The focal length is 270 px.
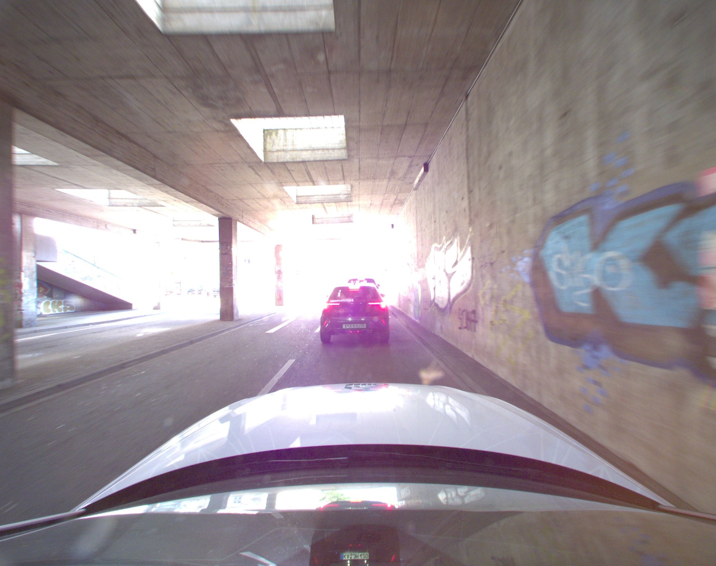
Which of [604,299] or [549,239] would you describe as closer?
[604,299]

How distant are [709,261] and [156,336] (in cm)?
1008

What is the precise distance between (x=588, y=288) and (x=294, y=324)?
358 inches

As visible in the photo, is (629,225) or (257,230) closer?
(629,225)

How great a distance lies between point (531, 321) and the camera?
10.6 ft

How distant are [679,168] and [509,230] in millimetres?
1954

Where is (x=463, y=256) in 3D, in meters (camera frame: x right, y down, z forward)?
(1.99, -0.49, 5.27)

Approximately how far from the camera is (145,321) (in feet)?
42.1

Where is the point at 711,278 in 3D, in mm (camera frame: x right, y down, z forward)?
(2050, -17, 1574)

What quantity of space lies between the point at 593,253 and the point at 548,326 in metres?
0.94

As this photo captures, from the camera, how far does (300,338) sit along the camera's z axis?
24.7 ft

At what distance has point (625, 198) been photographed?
2.06 metres

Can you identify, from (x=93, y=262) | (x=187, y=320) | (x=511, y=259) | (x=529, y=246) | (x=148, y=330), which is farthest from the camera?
(x=93, y=262)

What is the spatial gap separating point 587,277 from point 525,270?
93 cm

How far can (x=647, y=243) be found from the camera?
1.92 metres

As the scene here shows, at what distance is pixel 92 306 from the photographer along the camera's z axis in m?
16.7

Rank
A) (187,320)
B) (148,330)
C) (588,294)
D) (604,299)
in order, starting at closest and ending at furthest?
(604,299) < (588,294) < (148,330) < (187,320)

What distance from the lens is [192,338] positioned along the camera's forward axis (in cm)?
722

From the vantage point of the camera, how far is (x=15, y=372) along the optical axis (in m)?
3.86

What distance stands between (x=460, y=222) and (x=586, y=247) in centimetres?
308

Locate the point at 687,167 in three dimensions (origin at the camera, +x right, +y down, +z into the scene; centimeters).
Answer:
(203, -70, 168)

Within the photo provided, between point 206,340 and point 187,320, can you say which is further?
point 187,320

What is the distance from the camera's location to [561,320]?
109 inches
